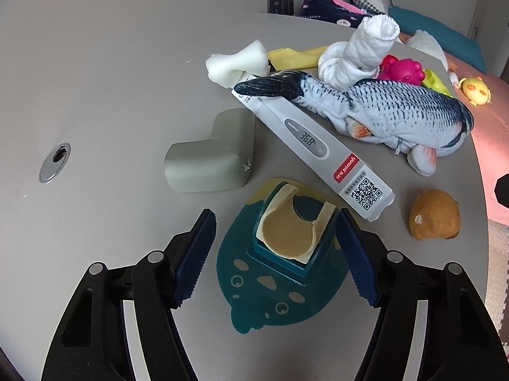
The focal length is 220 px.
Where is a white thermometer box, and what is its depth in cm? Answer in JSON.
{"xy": [350, 178], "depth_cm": 13.3}
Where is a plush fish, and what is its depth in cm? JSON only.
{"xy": [423, 123], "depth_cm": 14.8}
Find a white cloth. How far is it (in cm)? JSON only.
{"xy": [346, 63], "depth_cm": 19.9}
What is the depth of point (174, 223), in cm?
13.7
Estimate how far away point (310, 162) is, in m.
0.148
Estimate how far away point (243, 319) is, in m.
0.101
